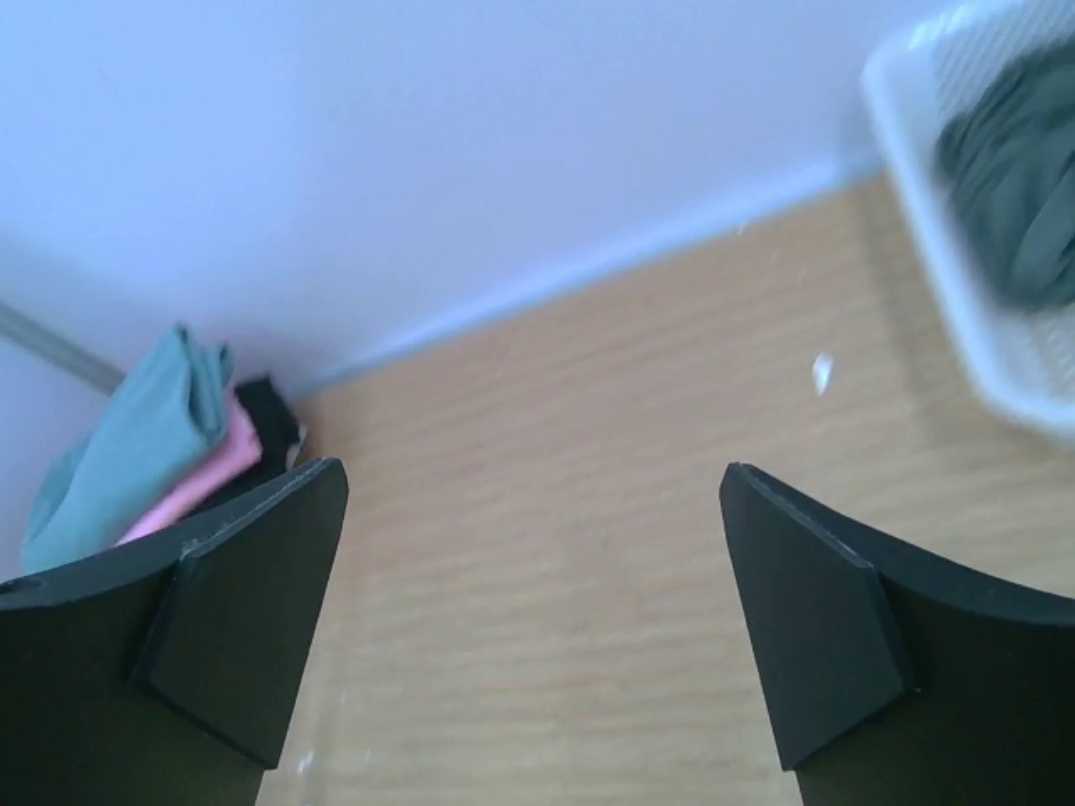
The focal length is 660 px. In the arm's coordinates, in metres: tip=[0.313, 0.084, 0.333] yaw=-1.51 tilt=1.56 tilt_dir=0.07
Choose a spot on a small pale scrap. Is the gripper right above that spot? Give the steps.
Small pale scrap: at (823, 365)
Going straight down, the gripper lands at: (839, 745)
Offset right in the picture: about 0.058 m (measured parallel to the ground, though from here the point appears left of the landing spot)
Offset up in the picture: about 0.251 m
Picture right, in the arm's axes = (cos(yaw), sin(yaw)) = (cos(-1.51), sin(-1.51)) = (0.061, -0.998)
Picture up, in the arm's axes = (-sin(yaw), cos(yaw)) = (0.998, 0.061)
Move = offset right * picture right + offset up * picture up = 0.058 * (0.061, -0.998) + 0.251 * (0.998, 0.061) = (0.254, -0.043) m
Target = tip + move = (0.313, 0.084) + (0.254, -0.043) = (0.567, 0.041) m
Distance to move = sqrt(0.254^2 + (-0.043)^2) = 0.258 m
Lined up (within 0.02 m)? 0.258 >= 0.02, so no
